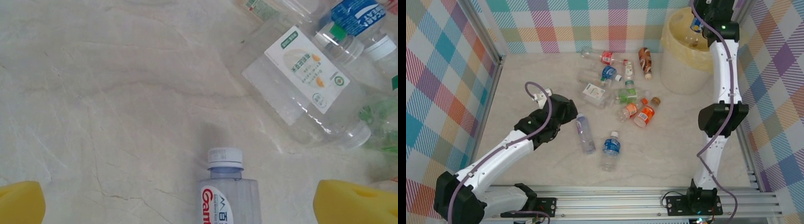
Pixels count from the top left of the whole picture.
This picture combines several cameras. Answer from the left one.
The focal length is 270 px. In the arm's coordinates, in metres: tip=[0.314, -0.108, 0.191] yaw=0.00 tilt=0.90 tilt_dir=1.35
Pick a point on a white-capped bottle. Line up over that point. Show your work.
White-capped bottle: pixel (229, 209)
Spot straight below the gripper: (127, 206)
Gap right in the image ≈ 0.075 m
Gap up in the image ≈ -0.004 m
Image right, in the arm's axes = (cos(yaw), sin(yaw)) = (cos(0.00), sin(0.00)) = (1.000, 0.000)
Image up, in the arm's axes = (-sin(yaw), cos(yaw)) = (0.000, 1.000)
Move = gap right × image right + gap up × image up = 0.075 × (1.000, 0.000) + (-0.004) × (0.000, 1.000) = (0.075, -0.004) m
New position = tip + move = (0.314, -0.108) + (0.075, -0.004) = (0.389, -0.112) m
Distance to move = √(0.075² + (-0.004)²) = 0.075 m
Already lined up (within 0.02 m)? 0.075 ≥ 0.02, so no
